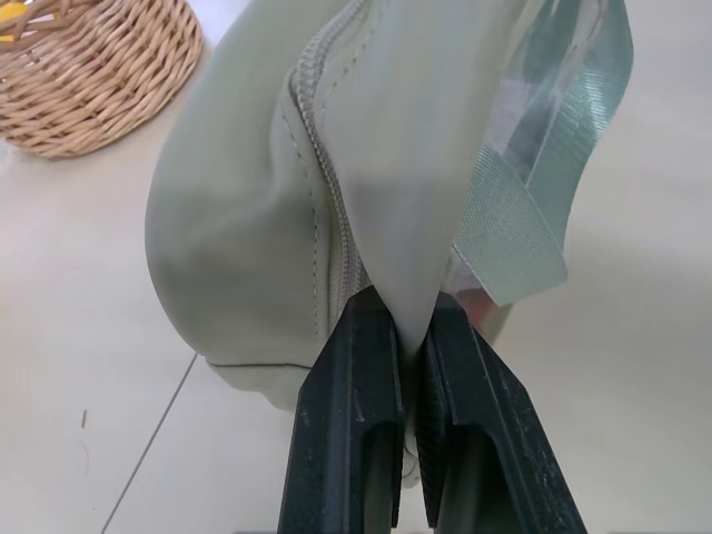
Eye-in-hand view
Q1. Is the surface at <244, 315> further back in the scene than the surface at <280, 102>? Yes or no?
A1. Yes

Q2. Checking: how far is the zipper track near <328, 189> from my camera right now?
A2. Maybe 0.088 m.

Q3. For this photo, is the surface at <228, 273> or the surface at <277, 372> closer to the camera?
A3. Closer: the surface at <228, 273>

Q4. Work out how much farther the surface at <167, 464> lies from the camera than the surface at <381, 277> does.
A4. Depth difference is 0.132 m.

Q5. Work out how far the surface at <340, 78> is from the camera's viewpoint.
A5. Estimated at 0.083 m.

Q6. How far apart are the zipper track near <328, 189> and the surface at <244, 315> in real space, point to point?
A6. They're about 0.042 m apart.

